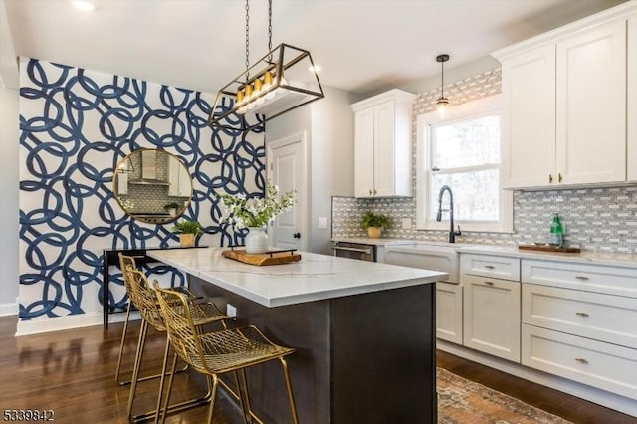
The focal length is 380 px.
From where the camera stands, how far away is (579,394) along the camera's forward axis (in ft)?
8.18

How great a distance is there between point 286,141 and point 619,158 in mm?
3398

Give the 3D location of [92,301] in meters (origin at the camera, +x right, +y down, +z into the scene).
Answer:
(-2.44, 0.96, 4.12)

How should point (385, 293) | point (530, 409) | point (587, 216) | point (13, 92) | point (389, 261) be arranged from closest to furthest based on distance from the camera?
1. point (385, 293)
2. point (530, 409)
3. point (587, 216)
4. point (389, 261)
5. point (13, 92)

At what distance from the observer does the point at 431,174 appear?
4152mm

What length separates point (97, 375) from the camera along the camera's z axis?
9.19 ft

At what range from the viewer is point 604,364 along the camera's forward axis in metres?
2.34

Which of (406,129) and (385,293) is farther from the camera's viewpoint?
(406,129)

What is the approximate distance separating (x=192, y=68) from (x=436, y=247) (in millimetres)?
3052

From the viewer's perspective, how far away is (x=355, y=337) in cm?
163

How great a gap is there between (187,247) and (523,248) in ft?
10.9

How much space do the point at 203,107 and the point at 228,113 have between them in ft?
7.88

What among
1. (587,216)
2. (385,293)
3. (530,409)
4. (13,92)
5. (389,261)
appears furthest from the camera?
(13,92)

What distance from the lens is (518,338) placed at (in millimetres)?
2752

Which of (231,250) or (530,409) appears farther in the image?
(231,250)

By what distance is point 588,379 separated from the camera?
94.4 inches

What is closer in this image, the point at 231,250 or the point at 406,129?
the point at 231,250

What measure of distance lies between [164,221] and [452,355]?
3.44m

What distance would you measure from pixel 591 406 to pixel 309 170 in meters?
3.23

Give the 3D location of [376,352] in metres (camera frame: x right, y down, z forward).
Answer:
(0.26, 0.62, 1.70)

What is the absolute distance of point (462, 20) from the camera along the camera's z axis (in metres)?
2.97

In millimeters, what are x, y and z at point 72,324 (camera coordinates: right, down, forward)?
(-2565, 1176, 3980)

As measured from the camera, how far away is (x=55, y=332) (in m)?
3.82
